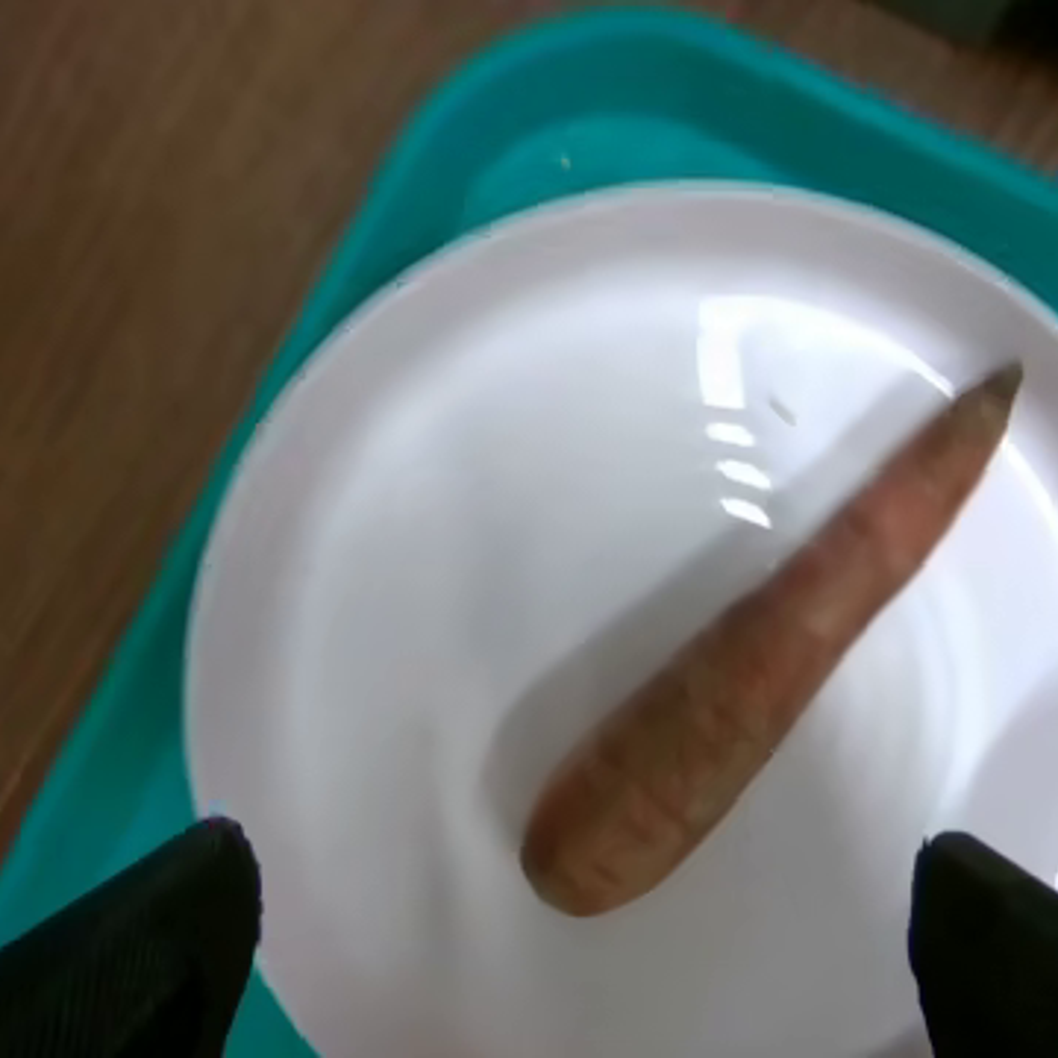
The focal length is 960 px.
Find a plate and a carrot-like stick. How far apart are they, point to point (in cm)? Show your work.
Plate: pixel (589, 415), depth ≈ 19.1 cm
Carrot-like stick: pixel (665, 762), depth ≈ 16.0 cm
Gap in the image plane ≈ 6.3 cm
Depth gap = 19.1 - 16.0 = 3.1 cm
Total distance = sqrt(gap in the image plane^2 + depth gap^2) = sqrt(6.3^2 + 3.1^2) = 7.0 cm
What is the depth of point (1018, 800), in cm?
17.5
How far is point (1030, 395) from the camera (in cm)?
17.0
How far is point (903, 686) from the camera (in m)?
0.181
